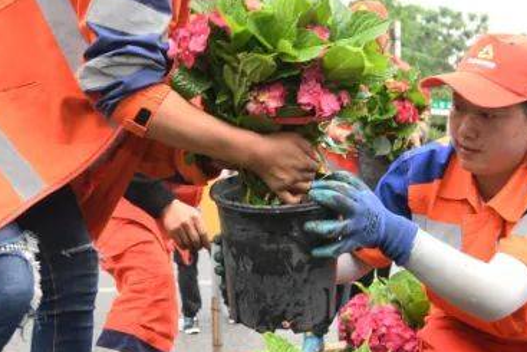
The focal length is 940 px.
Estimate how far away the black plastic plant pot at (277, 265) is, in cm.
204.3
